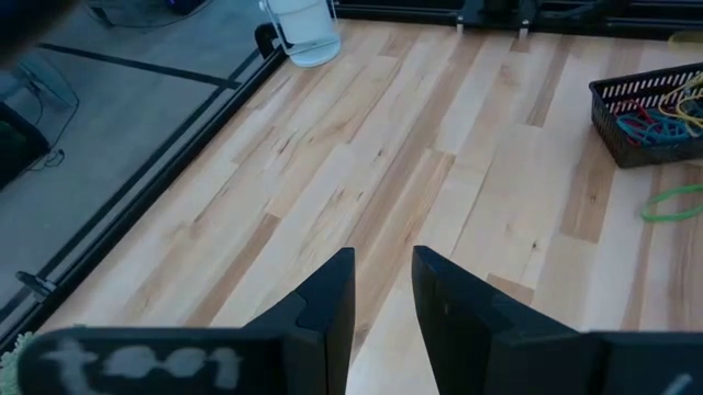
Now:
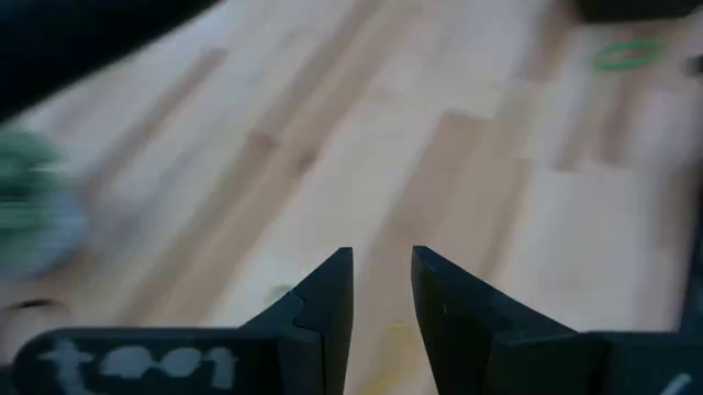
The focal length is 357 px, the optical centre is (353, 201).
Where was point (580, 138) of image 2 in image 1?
[636, 306]
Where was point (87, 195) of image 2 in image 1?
hidden
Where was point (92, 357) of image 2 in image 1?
on the gripper
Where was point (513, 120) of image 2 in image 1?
[558, 285]
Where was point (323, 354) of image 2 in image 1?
on the gripper
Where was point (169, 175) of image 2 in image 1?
hidden
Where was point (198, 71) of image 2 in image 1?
[252, 241]
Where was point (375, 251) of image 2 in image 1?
out of view
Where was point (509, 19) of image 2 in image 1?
[540, 166]
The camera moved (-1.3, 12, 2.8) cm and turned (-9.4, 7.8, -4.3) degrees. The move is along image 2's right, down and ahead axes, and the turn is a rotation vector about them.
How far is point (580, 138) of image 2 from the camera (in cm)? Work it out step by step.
In image 1: (636, 306)
Lens distortion: small
Corrected for the turn = (636, 306) rotated by (9.4, -7.8, 4.3) degrees = (551, 255)
Shift in y = 255 − 138 = 117 px
Pixels from centre = 255 − 201 = 54 px
Depth = (focal length × move down − pixels from centre × move ahead) ÷ shift = (357 × 12 − 54 × 2.8) ÷ 117 = (4284 − 151.2) ÷ 117 = 4132.8 ÷ 117 = 35.3 cm
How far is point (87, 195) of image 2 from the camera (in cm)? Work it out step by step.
In image 1: hidden, so can't triangulate
Depth ≈ 35.7 cm
